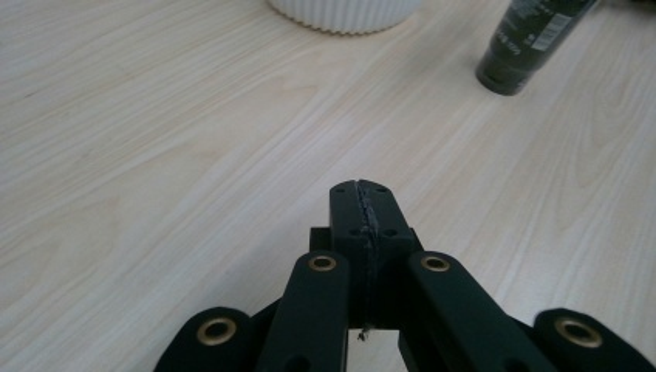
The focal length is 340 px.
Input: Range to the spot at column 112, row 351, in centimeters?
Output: Roughly 13.1 centimeters from the viewpoint.
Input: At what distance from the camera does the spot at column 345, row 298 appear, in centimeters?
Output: It's about 6.2 centimeters away.
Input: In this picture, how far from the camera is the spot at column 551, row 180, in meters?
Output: About 0.205 meters.
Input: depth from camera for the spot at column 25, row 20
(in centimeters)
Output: 22.2 centimeters.
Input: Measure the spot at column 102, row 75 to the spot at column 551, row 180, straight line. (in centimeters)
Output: That's roughly 28.4 centimeters.
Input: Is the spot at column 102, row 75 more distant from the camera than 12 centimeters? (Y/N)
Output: Y
